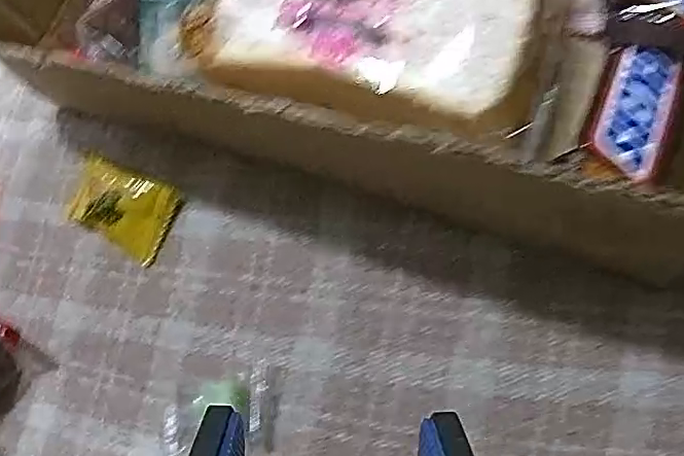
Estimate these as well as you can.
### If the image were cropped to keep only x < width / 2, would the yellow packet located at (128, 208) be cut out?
No.

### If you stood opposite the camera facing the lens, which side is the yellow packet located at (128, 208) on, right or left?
Right.

